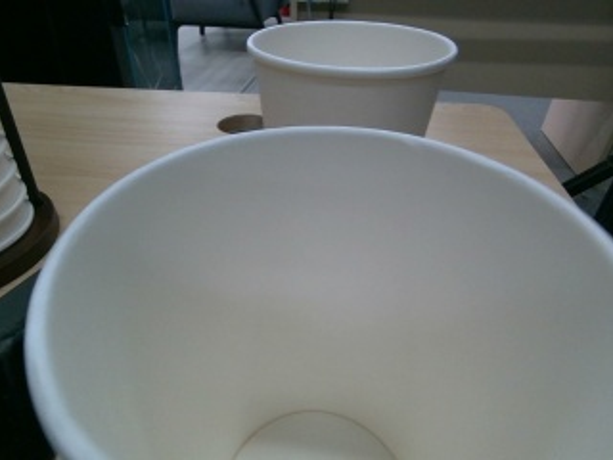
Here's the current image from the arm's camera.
Between the spot at (590,68) and the spot at (318,54), the one that lies farther from the camera is the spot at (590,68).
The depth at the spot at (445,46) is 0.180 meters.
From the lens, the spot at (131,92) is about 0.456 meters away.
